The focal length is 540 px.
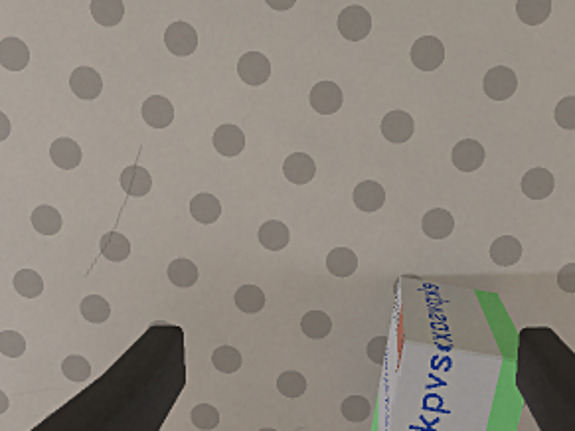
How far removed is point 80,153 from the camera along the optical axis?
226 millimetres

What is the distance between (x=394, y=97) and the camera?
199 mm

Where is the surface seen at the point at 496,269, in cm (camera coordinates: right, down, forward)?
(8.3, 2.2, 20.8)

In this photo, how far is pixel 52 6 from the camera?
0.214m

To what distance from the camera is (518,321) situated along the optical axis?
21.1 centimetres

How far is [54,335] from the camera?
248 mm

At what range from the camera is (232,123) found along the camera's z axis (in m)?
0.213

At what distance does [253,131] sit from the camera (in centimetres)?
21.2

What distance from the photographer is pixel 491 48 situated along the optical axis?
7.43 inches

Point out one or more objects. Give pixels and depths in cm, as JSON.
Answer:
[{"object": "box", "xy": [441, 428], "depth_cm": 16.7}]
